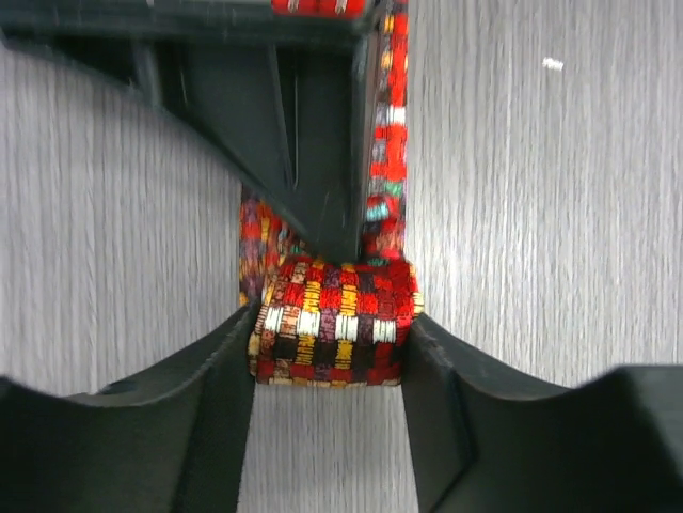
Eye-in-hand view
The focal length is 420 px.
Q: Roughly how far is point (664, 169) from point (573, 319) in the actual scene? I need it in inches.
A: about 3.0 in
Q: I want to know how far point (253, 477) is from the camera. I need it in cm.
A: about 16.7 cm
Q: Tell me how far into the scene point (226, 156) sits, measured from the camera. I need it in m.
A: about 0.131 m
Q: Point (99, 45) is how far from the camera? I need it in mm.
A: about 117 mm
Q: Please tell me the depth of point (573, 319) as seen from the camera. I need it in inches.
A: about 6.9 in
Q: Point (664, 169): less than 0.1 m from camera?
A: no
